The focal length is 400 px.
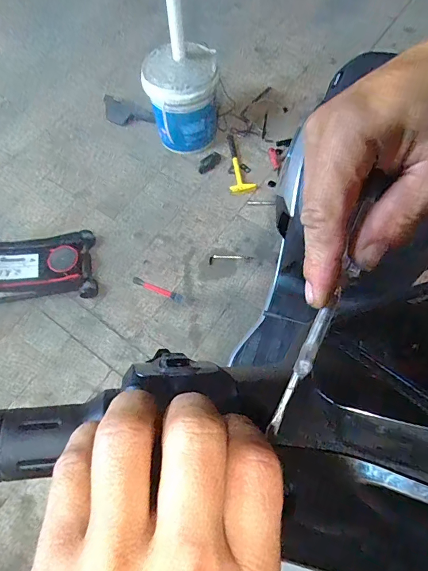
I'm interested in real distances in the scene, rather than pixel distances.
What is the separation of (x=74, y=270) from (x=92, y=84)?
3.140ft

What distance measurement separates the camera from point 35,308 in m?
1.357

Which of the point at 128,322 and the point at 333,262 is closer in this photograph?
the point at 333,262

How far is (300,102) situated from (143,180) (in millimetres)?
705

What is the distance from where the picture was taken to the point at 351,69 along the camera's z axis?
0.745 meters

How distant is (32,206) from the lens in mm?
1546

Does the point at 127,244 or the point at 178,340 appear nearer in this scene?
the point at 178,340

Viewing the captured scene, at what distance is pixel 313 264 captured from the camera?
0.186 m

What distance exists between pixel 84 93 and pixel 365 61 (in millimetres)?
1407

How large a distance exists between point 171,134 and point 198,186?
0.213 m

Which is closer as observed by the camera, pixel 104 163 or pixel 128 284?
pixel 128 284

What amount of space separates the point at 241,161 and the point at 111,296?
71.2 cm

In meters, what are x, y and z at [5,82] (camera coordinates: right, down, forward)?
(-0.932, -0.909, 1.807)

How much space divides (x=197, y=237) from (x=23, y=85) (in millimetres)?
1162

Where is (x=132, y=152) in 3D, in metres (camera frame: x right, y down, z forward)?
(-0.327, -0.531, 1.612)

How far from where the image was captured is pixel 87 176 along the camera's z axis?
1.568m

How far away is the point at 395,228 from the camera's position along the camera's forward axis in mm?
179

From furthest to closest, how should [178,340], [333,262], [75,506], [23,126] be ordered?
[23,126], [178,340], [333,262], [75,506]

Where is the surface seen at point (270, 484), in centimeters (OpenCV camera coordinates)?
(1.9, 6.6, 13.5)

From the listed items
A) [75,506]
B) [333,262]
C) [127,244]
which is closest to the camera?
[75,506]

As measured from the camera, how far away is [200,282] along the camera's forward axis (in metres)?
1.389

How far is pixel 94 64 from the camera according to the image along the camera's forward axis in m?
1.905

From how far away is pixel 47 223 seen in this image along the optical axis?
152.1 cm
